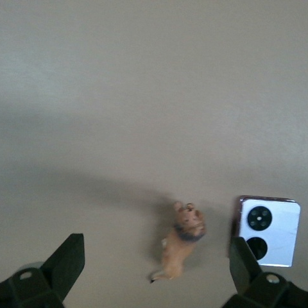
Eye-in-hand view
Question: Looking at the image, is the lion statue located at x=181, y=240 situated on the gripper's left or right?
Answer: Right.

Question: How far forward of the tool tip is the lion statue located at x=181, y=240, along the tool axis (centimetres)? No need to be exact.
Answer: About 9 cm.

